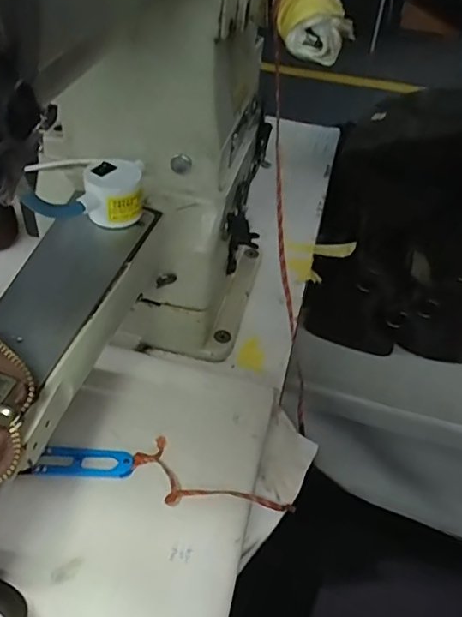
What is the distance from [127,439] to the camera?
15.31 inches

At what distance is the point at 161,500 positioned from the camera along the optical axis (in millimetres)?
356

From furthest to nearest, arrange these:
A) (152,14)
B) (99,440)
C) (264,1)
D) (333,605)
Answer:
(333,605) > (99,440) > (264,1) > (152,14)

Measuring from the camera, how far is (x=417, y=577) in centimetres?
43.8

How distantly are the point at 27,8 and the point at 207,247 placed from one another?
0.252m

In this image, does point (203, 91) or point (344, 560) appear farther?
point (344, 560)

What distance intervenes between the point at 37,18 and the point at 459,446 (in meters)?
0.725

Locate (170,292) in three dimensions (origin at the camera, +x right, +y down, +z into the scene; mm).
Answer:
(-50, -13, 426)

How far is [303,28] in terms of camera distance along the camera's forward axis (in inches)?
11.37

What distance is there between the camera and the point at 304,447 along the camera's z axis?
1.457ft

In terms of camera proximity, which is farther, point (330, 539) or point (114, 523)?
point (330, 539)

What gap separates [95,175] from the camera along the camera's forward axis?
329 millimetres

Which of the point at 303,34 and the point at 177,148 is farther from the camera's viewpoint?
the point at 177,148

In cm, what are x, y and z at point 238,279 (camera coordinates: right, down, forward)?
(0.8, -3.0, 55.6)

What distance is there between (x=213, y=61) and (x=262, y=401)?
0.250 m

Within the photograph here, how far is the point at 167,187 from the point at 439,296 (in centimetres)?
42.2

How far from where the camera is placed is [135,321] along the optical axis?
46.9 cm

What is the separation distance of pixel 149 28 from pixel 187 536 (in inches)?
12.32

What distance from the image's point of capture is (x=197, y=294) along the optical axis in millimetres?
422

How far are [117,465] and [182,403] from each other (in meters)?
0.069

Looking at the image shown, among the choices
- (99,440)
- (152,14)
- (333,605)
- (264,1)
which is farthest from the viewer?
(333,605)

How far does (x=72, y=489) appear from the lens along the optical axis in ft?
1.182

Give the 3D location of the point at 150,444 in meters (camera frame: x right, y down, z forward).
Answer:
(-0.060, 0.100, 0.387)
